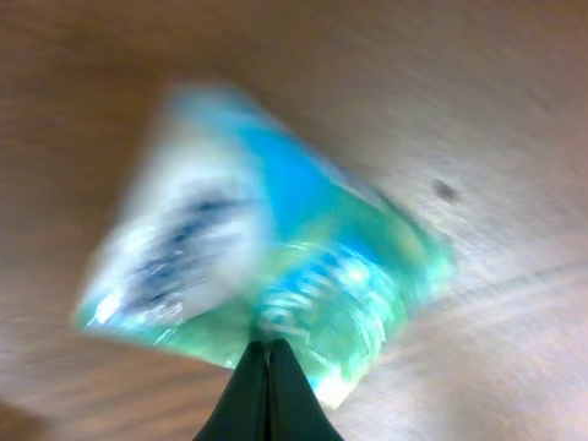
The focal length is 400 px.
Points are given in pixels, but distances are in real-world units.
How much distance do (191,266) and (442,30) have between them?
0.299 ft

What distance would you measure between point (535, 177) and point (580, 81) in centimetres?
3.2

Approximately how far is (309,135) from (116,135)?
0.048 meters

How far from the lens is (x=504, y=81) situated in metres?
0.122

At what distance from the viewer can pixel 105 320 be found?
100mm

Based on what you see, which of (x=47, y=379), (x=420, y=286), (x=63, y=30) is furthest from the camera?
(x=420, y=286)

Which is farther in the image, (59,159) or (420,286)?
(420,286)

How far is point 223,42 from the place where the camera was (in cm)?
9.1

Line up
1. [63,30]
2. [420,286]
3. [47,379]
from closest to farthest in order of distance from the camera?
[63,30]
[47,379]
[420,286]

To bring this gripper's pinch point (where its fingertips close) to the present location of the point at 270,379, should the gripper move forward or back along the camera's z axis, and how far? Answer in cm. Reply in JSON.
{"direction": "back", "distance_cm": 2.2}

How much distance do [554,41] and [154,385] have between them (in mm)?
158

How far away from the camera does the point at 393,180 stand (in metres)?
0.121

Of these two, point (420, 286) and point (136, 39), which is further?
point (420, 286)

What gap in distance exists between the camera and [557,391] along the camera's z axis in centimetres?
19.6

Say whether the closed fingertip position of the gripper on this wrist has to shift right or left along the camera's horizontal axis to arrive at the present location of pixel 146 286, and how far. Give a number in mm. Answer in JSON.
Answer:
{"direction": "left", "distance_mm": 30}

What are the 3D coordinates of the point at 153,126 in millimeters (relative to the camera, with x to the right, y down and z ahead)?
(-33, -22, 92)

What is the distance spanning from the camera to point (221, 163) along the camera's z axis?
0.318 ft

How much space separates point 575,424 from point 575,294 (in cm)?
9.0

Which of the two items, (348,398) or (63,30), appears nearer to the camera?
(63,30)

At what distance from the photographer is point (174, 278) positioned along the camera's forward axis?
0.321 ft

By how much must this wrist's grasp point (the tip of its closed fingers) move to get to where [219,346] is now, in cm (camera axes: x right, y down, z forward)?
(-1.3, -0.1, 0.9)

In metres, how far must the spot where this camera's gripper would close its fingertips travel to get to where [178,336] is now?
0.025

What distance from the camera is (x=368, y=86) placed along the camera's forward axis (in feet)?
0.352

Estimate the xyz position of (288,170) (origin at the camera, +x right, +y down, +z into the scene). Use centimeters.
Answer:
(-0.2, -1.3, 10.1)

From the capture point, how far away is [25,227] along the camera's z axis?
0.090 metres

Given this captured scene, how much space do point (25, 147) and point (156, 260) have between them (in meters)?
0.038

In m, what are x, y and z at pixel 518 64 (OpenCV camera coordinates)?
(0.067, -0.046, 0.121)
